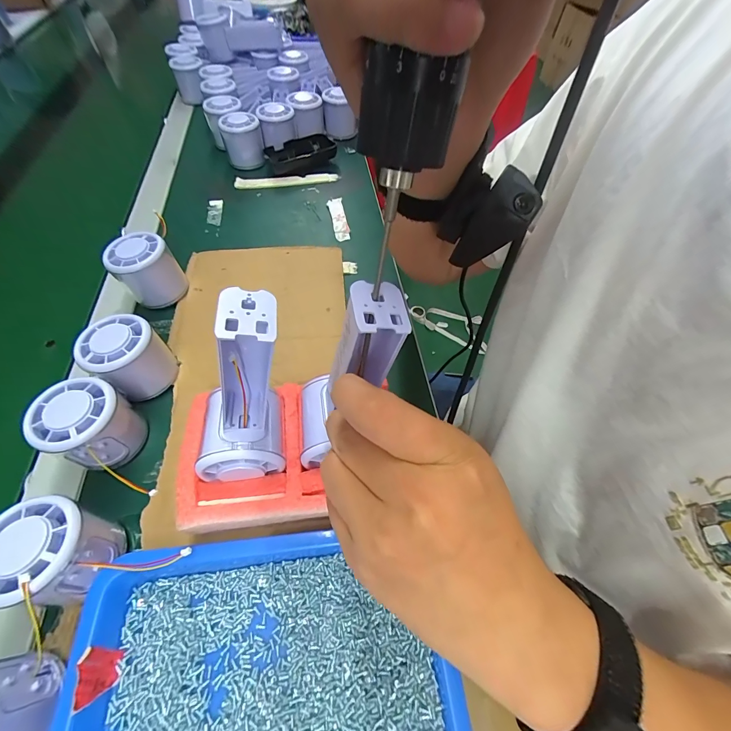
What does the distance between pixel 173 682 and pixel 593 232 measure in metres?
0.38

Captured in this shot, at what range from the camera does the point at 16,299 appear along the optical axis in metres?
0.58

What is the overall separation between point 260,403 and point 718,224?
0.26 m

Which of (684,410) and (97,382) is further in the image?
(97,382)

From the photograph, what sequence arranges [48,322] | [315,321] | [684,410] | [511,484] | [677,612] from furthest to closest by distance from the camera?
[48,322], [315,321], [511,484], [677,612], [684,410]

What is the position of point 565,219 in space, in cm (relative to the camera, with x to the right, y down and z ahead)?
(14.9, -10.9, 25.6)

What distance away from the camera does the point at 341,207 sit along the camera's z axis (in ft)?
1.56

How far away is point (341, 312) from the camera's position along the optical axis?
0.37 metres

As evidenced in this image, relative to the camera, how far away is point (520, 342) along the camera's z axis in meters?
0.30

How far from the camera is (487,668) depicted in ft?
0.46

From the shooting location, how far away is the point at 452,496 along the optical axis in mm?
128

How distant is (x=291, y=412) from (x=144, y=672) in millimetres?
175

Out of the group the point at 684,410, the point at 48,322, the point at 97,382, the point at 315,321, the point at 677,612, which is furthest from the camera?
the point at 48,322

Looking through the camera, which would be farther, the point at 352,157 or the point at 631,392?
the point at 352,157

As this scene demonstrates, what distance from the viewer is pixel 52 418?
23.7 cm

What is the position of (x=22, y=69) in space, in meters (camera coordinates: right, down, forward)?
(-0.697, -0.601, 0.701)

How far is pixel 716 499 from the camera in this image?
167 millimetres

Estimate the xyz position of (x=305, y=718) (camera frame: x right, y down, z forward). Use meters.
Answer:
(-0.034, 0.202, 0.197)

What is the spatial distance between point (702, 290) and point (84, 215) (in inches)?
34.01

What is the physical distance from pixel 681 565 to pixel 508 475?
0.440 ft

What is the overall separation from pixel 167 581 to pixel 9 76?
1.00 meters

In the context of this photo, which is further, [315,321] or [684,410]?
[315,321]

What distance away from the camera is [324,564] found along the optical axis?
0.24 m
